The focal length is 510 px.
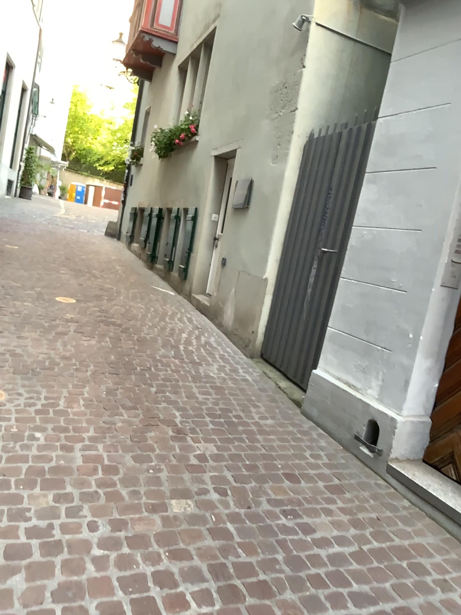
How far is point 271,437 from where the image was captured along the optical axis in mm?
3135

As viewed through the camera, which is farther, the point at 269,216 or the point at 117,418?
the point at 269,216

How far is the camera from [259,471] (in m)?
2.67

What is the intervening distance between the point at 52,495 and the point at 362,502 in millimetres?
1467

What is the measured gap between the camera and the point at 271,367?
15.0 ft

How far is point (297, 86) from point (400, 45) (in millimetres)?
1483

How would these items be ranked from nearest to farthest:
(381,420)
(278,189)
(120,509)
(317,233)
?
(120,509), (381,420), (317,233), (278,189)

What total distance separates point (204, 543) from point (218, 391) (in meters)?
1.78

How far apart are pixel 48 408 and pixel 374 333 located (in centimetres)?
198

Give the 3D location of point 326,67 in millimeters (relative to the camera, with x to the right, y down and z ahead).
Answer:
(860, -2073, 4559)

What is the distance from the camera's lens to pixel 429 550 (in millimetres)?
2246

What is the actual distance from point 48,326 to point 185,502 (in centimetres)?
268

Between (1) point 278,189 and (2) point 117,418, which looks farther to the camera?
(1) point 278,189

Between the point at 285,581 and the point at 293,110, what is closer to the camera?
the point at 285,581

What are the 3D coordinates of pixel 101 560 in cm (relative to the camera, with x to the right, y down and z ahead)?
(-46, 92, 182)

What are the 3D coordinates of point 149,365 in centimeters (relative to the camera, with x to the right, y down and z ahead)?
(-63, 50, 402)

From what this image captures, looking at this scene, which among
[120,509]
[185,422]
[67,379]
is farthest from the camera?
[67,379]

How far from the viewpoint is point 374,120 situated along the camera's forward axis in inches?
139

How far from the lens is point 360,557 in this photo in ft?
6.91

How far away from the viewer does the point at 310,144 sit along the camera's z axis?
4.46 m

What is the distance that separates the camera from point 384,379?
9.90 ft

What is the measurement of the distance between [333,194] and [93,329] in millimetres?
2396

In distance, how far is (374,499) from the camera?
8.49 ft
